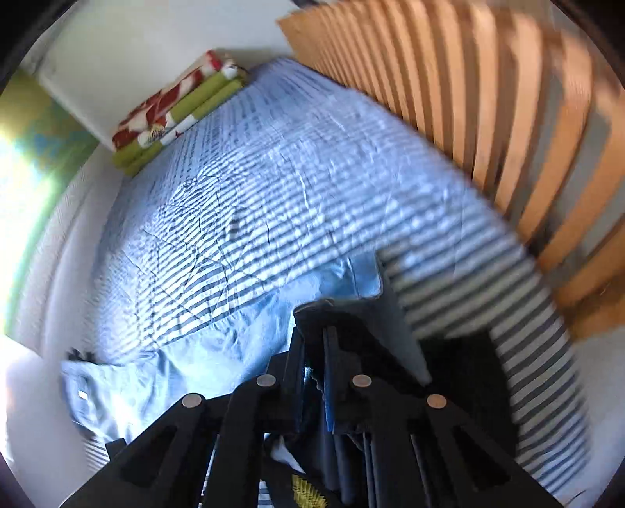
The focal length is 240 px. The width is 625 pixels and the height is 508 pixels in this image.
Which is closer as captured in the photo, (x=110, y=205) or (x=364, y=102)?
(x=364, y=102)

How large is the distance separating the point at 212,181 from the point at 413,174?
19.25 inches

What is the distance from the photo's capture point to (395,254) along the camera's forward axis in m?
0.30

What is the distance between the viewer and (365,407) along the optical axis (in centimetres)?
6.9

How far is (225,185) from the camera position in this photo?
53.4cm

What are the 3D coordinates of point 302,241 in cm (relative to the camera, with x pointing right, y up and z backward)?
(-1.5, 4.2, -36.9)

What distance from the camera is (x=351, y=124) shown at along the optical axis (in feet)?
1.49

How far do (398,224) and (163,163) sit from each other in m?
1.09

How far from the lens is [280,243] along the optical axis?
0.39 m

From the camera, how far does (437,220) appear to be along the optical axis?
0.30 meters

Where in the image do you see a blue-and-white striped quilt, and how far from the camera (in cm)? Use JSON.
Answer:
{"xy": [274, 195], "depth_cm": 44.9}

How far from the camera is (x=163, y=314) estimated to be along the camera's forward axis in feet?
1.49

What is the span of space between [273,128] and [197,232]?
0.34 m

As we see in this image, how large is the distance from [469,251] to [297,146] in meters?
0.41

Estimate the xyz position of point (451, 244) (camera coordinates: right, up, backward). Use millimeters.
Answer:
(178, 32, -277)

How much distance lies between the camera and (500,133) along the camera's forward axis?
198 millimetres

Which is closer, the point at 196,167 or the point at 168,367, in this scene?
the point at 168,367

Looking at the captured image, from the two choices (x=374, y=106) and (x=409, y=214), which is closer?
(x=409, y=214)
